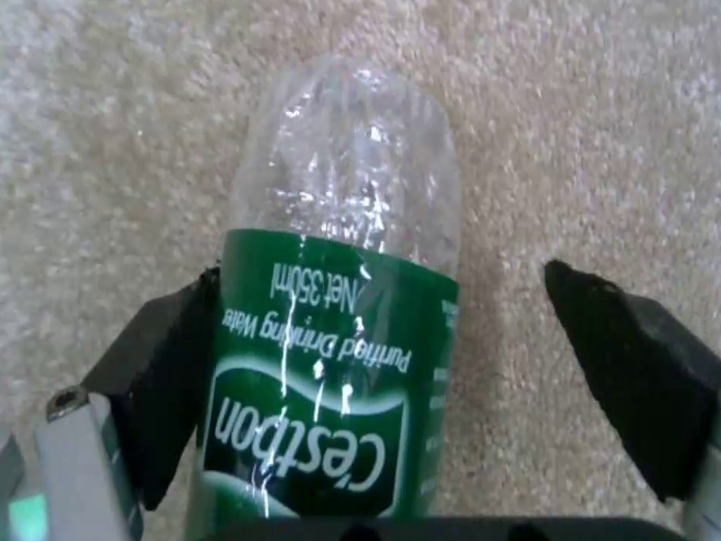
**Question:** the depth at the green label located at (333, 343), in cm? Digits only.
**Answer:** 8.0

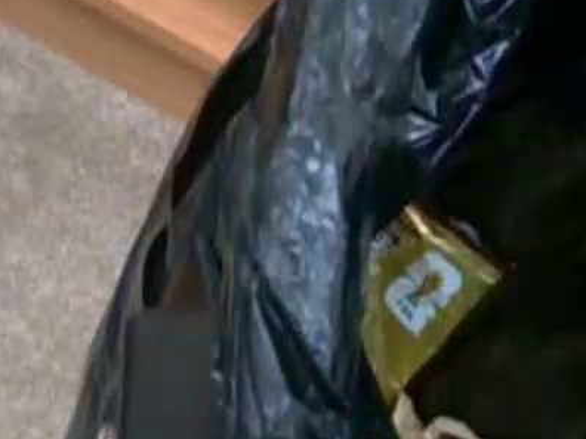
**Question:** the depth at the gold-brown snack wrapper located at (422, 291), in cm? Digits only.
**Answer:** 27.9

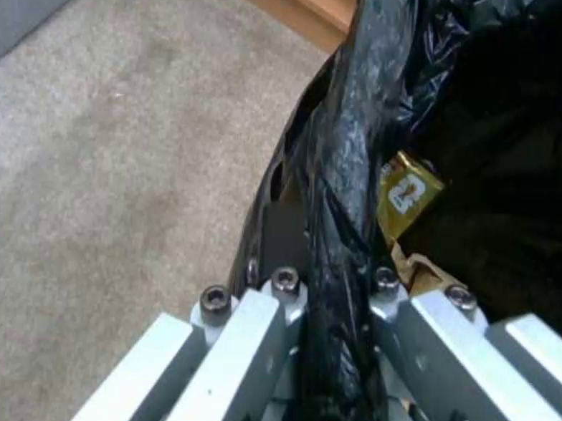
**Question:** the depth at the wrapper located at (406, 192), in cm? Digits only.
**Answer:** 25.7

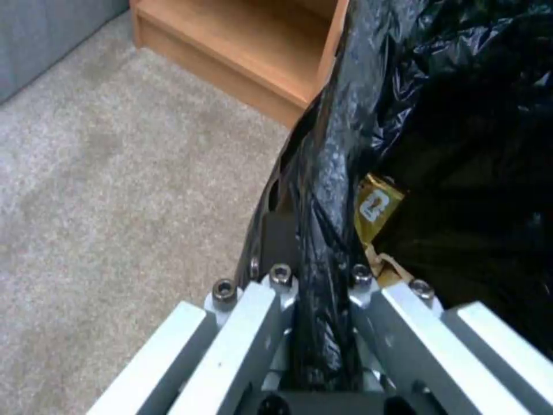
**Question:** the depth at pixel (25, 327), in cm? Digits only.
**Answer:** 31.9

